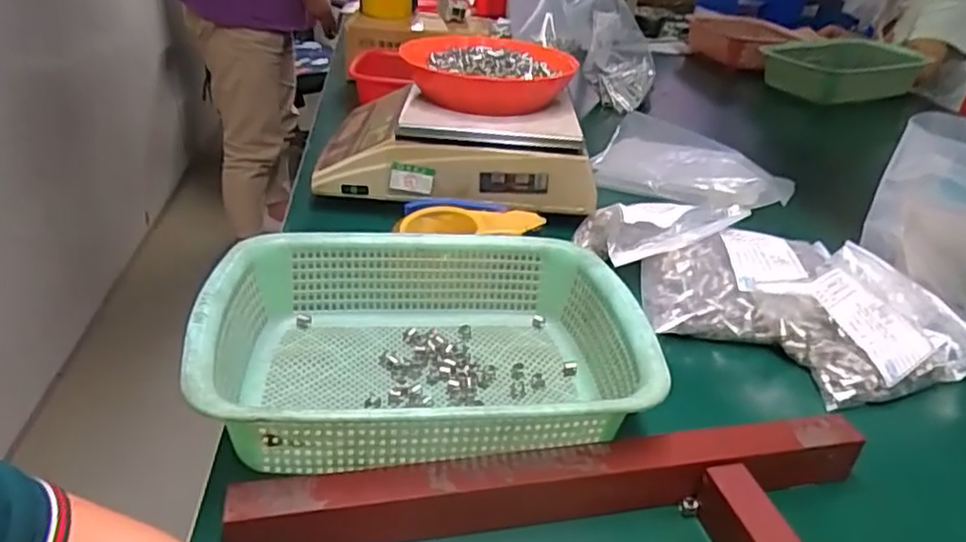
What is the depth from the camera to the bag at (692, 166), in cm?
88.1
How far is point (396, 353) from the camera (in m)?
0.416
